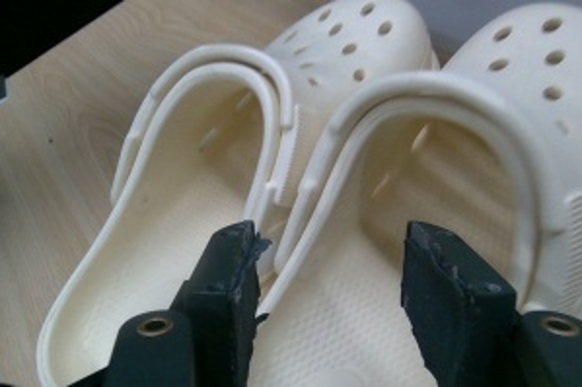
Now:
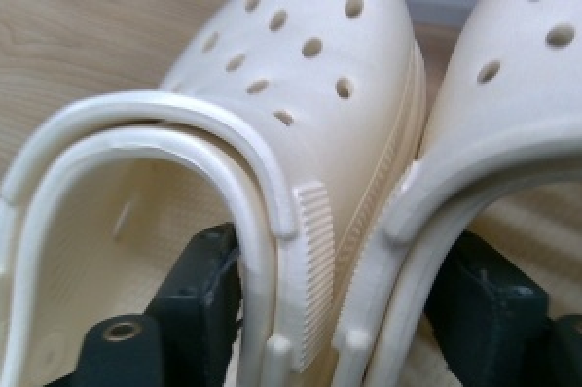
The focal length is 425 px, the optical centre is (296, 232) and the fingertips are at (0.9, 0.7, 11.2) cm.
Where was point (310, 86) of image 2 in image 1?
[338, 70]
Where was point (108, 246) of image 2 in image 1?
[192, 150]
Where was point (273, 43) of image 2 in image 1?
[327, 43]
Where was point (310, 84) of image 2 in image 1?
[338, 69]
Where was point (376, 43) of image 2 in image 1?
[392, 52]
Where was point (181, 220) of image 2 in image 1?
[244, 155]
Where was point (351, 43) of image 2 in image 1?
[375, 50]
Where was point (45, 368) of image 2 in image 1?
[141, 206]
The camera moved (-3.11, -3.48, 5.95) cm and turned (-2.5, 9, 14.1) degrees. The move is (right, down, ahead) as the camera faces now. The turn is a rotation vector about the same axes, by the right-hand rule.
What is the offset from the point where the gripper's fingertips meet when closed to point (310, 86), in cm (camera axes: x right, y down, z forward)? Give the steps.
Same point in image 1: (338, 70)
Lens distortion: small
Without the rotation = (338, 70) rotated by (2.5, -9, -14.1) degrees = (228, 51)
Disparity in x = 228 - 310 = -82 px
Pixels from centre = 228 - 296 = -68 px
Depth = (focal length * move right - pixels from centre * move ahead) / disparity = (425 * (-3.11) - (-68) * 5.95) / (-82) = (-1321.75 - (-404.6)) / (-82) = -917.15 / (-82) = 11.2 cm
Right of the camera = (x - centre x) * depth / focal length = (310 - 296) * 11.2 / 425 = 0.4 cm
Down from the camera = (y - centre y) * depth / focal length = (86 - 232) * 11.2 / 425 = -3.8 cm
From the fingertips = (right, down, depth) - fingertips = (0.4, -3.8, 11.2) - (0.9, 0.7, 11.2) = (-0.5, -4.5, 0.0) cm
Between the fingers? no
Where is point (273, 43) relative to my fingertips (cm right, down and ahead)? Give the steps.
Same point in image 1: (327, 43)
Lens distortion: small
Without the rotation = (327, 43) rotated by (2.5, -9, -14.1) degrees = (210, 25)
Disparity in x = 210 - 273 = -63 px
Pixels from centre = 210 - 296 = -86 px
Depth = (focal length * move right - pixels from centre * move ahead) / disparity = (425 * (-3.11) - (-86) * 5.95) / (-63) = (-1321.75 - (-511.7)) / (-63) = -810.05 / (-63) = 12.9 cm
Right of the camera = (x - centre x) * depth / focal length = (273 - 296) * 12.9 / 425 = -0.7 cm
Down from the camera = (y - centre y) * depth / focal length = (43 - 232) * 12.9 / 425 = -5.7 cm
From the fingertips = (right, down, depth) - fingertips = (-0.7, -5.7, 12.9) - (0.9, 0.7, 11.2) = (-1.6, -6.4, 1.7) cm
Between the fingers? no
